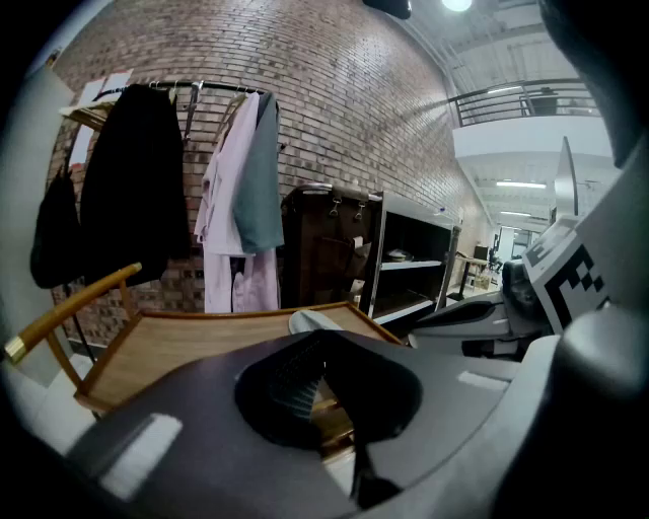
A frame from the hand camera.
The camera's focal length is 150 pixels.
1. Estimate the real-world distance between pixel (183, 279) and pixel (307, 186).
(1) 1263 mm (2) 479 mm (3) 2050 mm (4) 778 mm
(4) 778 mm
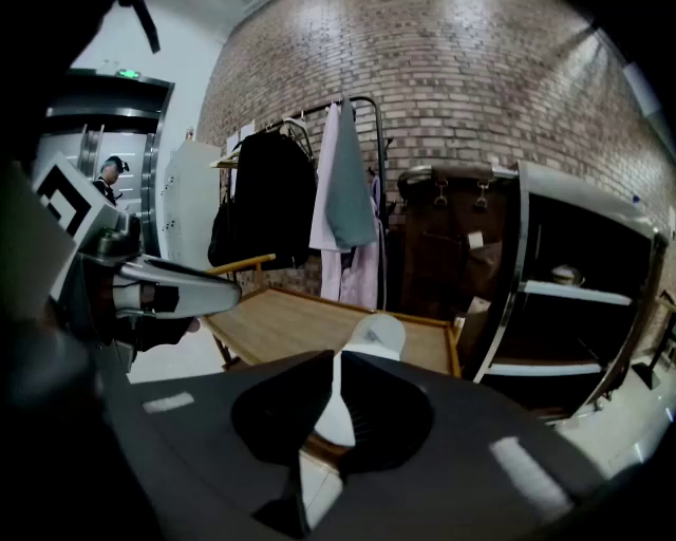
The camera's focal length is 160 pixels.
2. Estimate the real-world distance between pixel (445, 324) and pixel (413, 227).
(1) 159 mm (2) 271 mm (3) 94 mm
(2) 271 mm
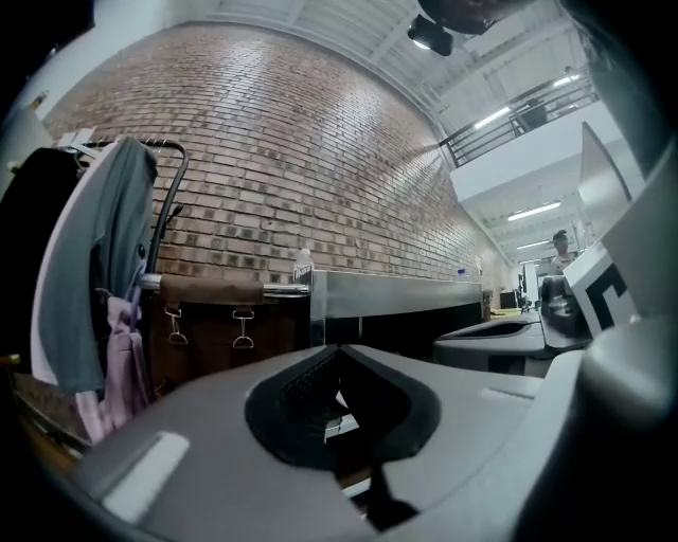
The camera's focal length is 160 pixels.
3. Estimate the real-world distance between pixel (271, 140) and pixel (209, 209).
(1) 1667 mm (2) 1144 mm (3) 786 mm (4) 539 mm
(4) 539 mm
